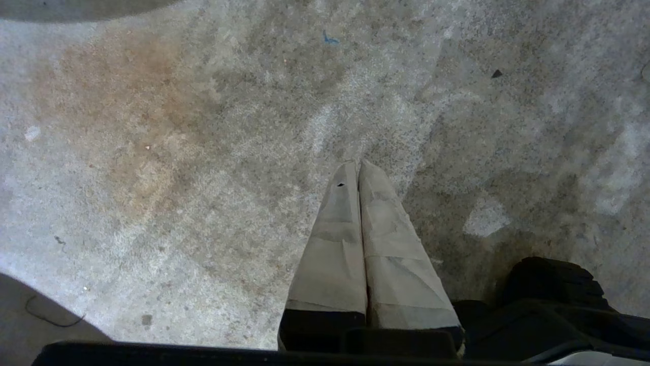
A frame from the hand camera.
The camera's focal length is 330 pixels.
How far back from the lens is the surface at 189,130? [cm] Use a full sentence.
From the viewpoint of this photo, the surface at 189,130 is 48.6 cm away.
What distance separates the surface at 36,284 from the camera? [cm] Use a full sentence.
Judging by eye, the surface at 36,284 is 54.9 cm from the camera.
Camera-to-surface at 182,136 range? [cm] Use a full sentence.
The depth of the surface at 182,136 is 48.8 cm.
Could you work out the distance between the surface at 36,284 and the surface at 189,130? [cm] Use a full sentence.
Between the surface at 36,284 and the surface at 189,130, the distance is 38.1 cm.
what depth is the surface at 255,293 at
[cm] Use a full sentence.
In this image, the depth of the surface at 255,293 is roughly 54.4 cm.
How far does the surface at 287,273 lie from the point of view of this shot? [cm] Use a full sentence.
The z-distance from the camera to the surface at 287,273 is 53.3 cm.
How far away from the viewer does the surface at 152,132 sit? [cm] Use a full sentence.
The camera sees the surface at 152,132 at a depth of 48.7 cm.
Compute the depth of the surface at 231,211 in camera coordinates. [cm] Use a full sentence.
The camera is separated from the surface at 231,211 by 51.1 cm.
